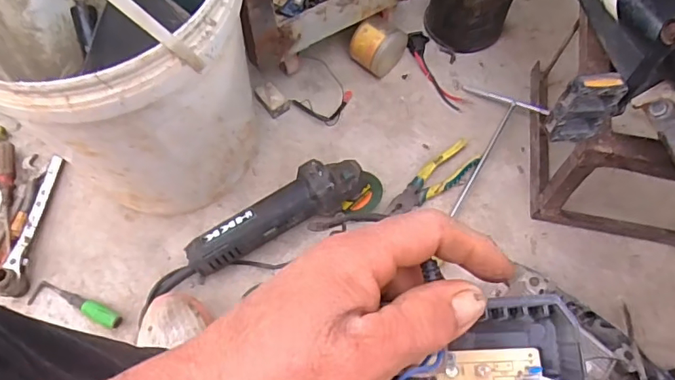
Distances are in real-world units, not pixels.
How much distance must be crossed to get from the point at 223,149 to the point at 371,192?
0.741 feet

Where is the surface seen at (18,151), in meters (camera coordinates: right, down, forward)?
(-0.502, -0.060, 0.804)

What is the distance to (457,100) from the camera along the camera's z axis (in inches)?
33.44

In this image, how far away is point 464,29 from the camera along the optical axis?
83.2 cm

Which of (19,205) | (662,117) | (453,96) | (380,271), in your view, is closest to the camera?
(380,271)

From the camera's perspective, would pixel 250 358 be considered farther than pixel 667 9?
No

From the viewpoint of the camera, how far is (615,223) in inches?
30.33

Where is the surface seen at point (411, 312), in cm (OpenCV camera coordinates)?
(2.9, 4.8, 19.8)

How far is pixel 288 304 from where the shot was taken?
19.4cm

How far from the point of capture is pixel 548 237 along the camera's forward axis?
77.1 centimetres

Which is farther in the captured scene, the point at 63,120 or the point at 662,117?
the point at 662,117

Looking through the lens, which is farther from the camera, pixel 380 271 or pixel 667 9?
pixel 667 9

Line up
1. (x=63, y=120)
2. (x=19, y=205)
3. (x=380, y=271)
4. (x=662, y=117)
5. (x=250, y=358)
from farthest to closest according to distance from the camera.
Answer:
1. (x=19, y=205)
2. (x=662, y=117)
3. (x=63, y=120)
4. (x=380, y=271)
5. (x=250, y=358)

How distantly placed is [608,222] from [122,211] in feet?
2.41

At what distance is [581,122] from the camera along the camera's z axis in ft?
1.88

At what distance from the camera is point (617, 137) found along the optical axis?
0.60 metres

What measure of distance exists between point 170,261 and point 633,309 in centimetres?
67.4

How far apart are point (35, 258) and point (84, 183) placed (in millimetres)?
128

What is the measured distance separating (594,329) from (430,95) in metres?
0.43

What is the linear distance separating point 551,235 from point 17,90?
70.2 cm

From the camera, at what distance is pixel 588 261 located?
0.76 metres

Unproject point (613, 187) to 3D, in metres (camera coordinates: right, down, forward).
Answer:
(0.431, -0.004, 0.797)

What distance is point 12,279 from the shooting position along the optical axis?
2.255 ft
